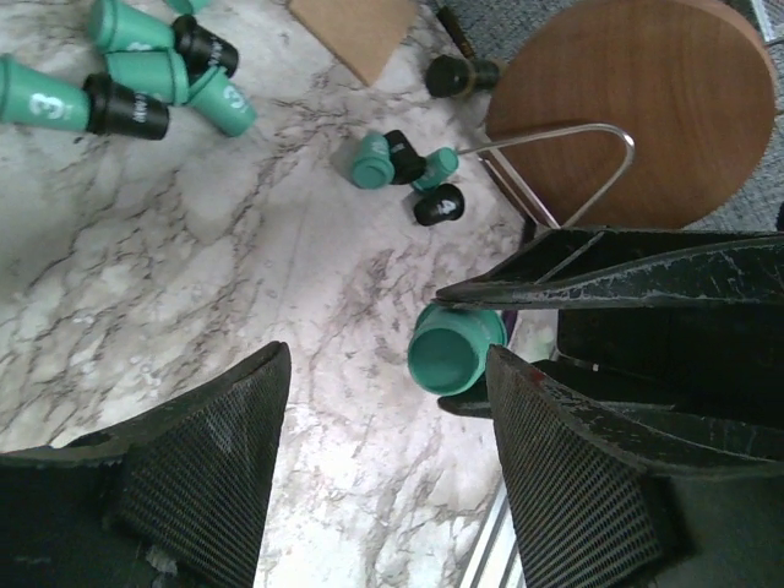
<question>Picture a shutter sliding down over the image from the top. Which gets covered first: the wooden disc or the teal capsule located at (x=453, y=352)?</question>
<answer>the wooden disc</answer>
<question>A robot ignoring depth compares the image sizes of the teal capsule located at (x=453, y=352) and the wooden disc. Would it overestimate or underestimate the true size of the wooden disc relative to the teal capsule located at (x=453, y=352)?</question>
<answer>underestimate</answer>
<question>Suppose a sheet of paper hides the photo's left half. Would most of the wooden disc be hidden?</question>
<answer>no</answer>
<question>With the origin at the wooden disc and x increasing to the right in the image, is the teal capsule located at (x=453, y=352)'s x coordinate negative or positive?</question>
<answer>negative</answer>
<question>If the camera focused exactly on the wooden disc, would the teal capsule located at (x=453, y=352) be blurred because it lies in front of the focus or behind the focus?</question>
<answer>in front of the focus</answer>
